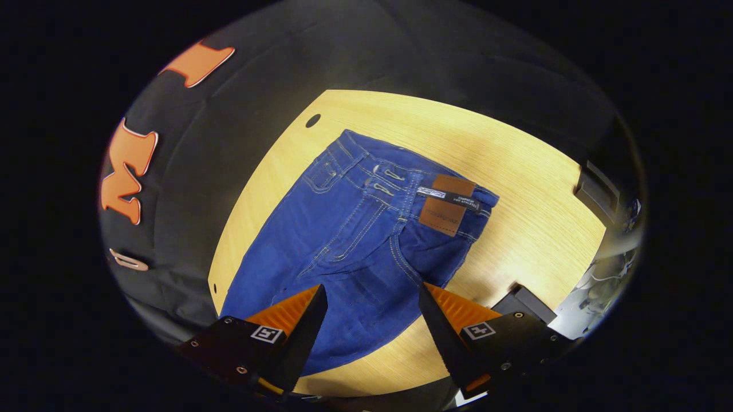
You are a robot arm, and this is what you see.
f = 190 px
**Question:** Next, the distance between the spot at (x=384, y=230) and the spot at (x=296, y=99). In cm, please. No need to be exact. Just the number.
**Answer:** 55

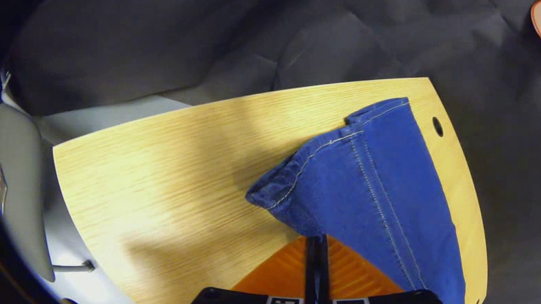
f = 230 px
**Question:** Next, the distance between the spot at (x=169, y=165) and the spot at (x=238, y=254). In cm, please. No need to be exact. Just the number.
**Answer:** 10

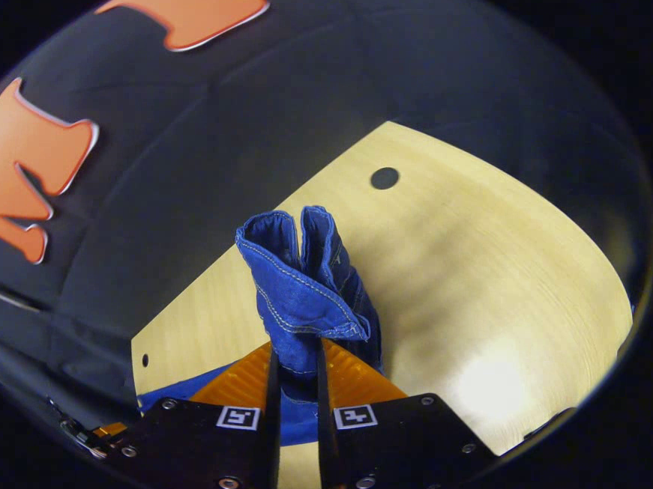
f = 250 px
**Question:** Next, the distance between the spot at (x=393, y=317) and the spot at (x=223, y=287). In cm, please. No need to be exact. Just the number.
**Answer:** 36

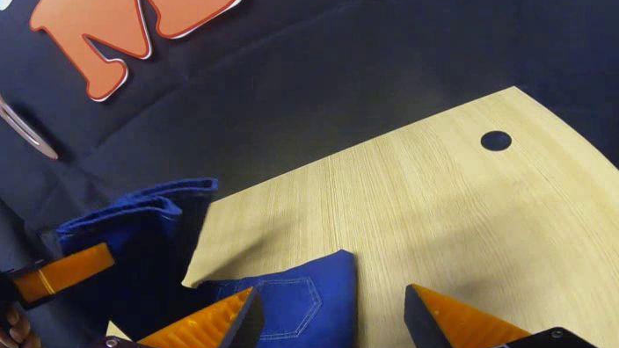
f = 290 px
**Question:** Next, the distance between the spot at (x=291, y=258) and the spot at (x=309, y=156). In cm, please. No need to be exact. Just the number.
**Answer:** 24

